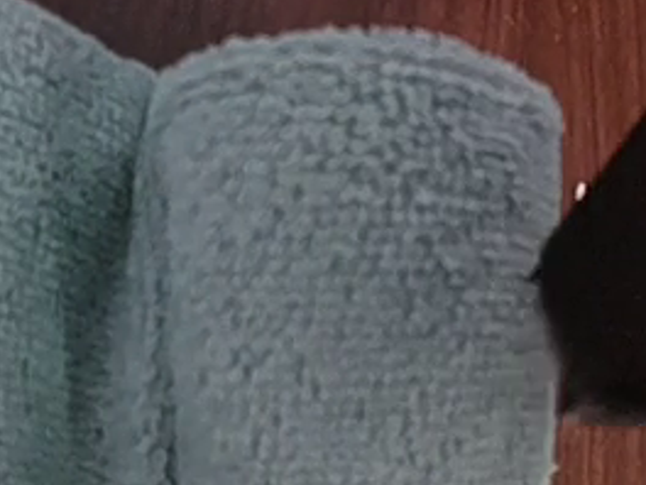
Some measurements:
viewer distance to the spot at 554,33: 20.4 centimeters
depth reading for the spot at 478,383: 7.2 centimeters
d(the spot at 478,383, the spot at 214,60): 3.8 centimeters
the spot at 74,13 → the spot at 639,268 length: 8.1 centimeters
range the spot at 307,366 to the spot at 554,33: 16.0 centimeters
